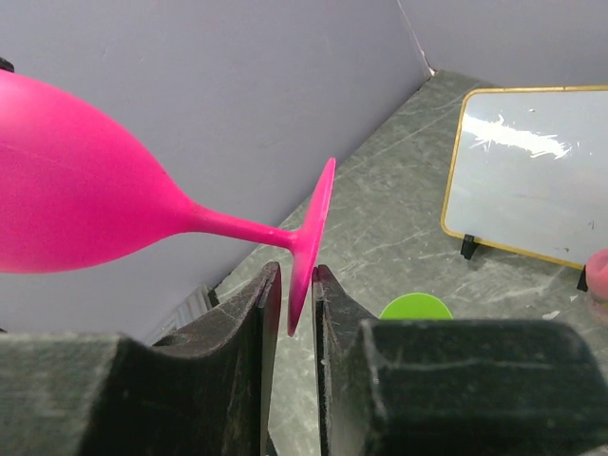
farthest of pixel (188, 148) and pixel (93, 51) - pixel (188, 148)
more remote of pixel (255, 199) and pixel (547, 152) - pixel (255, 199)
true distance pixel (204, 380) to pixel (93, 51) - 0.655m
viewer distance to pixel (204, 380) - 0.060m
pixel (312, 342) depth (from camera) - 0.632m
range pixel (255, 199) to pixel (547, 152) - 0.554m
